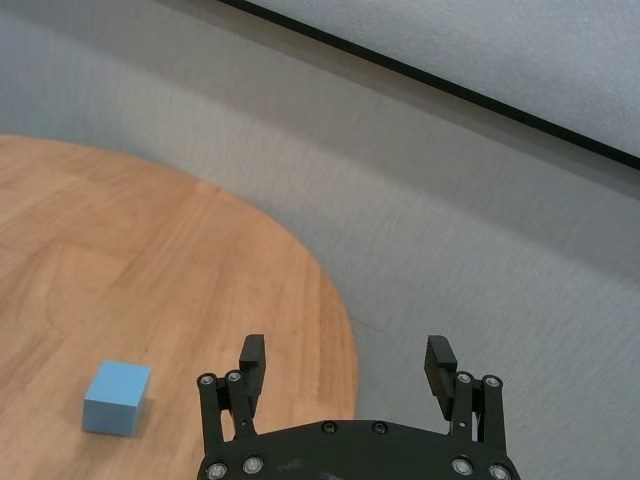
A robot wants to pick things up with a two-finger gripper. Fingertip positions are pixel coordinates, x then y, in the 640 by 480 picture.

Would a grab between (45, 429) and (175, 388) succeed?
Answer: Yes

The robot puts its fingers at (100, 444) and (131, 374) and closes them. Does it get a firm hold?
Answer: Yes

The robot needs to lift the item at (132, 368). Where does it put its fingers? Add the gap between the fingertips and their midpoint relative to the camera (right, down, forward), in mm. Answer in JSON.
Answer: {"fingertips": [[73, 398], [160, 413]], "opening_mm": 54, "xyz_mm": [-130, 106, 252]}

